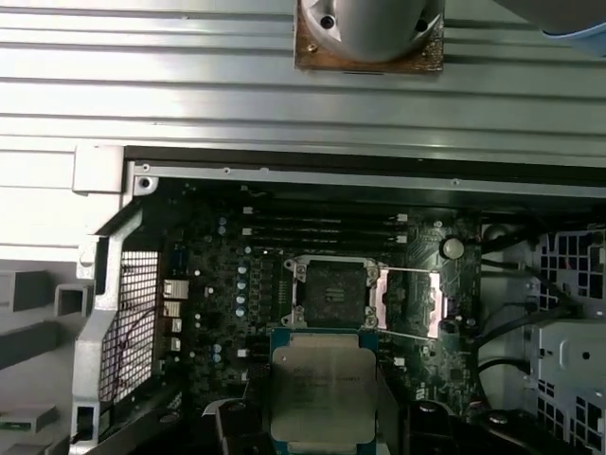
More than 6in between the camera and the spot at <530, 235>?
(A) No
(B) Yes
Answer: B
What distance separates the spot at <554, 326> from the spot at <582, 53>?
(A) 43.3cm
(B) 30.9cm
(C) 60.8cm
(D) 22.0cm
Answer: B
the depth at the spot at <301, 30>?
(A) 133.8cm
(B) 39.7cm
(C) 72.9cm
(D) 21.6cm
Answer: B
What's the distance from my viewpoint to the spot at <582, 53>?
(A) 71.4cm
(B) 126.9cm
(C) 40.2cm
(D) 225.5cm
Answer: C
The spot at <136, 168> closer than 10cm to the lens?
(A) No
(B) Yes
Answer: A
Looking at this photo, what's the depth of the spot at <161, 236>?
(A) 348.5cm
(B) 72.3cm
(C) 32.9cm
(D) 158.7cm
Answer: C
